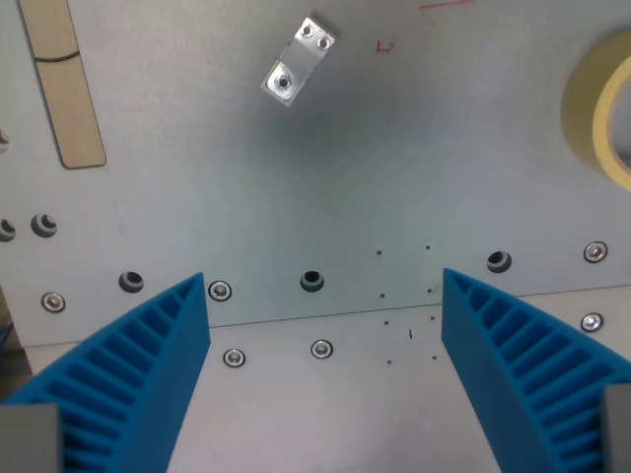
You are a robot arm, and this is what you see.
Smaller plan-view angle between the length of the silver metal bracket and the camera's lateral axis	54°
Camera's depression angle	67°
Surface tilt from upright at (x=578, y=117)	0°
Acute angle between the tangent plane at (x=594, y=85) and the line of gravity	1°
